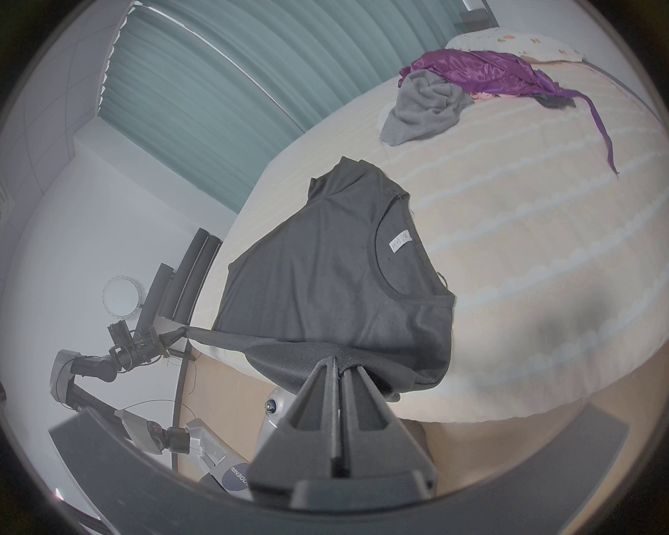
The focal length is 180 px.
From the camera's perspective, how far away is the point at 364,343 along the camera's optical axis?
19.8 cm

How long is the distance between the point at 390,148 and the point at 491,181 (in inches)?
9.95

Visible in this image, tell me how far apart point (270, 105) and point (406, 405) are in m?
1.986

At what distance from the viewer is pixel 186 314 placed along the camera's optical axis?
5.561 feet

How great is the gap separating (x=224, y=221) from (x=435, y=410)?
287.0cm

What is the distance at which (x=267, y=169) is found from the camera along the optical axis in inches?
49.19

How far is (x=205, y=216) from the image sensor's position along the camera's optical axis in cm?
209.5

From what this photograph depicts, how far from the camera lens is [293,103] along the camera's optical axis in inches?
47.12

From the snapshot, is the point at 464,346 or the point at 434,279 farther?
the point at 434,279

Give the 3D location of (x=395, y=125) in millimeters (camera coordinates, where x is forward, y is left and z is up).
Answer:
(331, -138, 321)

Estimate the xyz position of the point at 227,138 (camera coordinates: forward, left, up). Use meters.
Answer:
(1.460, 1.113, 1.348)

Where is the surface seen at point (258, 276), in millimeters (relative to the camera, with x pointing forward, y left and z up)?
(447, 196, -24)

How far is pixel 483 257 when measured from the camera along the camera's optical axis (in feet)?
0.532

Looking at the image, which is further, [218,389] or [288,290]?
[218,389]

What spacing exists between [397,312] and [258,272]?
38.0 centimetres

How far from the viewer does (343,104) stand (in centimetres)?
118.4

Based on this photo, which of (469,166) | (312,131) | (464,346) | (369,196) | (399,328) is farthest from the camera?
(312,131)

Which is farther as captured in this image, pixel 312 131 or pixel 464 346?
pixel 312 131

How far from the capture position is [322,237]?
34.7cm

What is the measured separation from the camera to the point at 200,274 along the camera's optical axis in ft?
6.255

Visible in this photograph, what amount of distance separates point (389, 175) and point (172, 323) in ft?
8.636

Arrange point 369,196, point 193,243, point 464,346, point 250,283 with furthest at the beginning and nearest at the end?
point 193,243
point 250,283
point 369,196
point 464,346

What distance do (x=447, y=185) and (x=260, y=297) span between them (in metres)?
0.424
